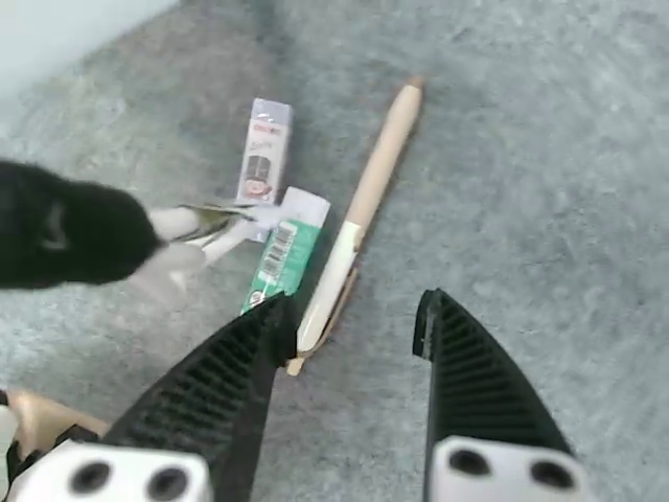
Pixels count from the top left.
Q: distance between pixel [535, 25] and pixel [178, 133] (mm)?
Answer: 158 millimetres
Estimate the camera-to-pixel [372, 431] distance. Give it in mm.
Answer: 220 millimetres
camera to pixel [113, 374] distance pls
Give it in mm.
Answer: 230 millimetres
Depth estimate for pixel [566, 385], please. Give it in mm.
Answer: 208 millimetres
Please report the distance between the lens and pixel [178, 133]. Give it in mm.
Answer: 215 millimetres
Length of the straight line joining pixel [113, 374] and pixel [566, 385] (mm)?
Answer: 208 millimetres
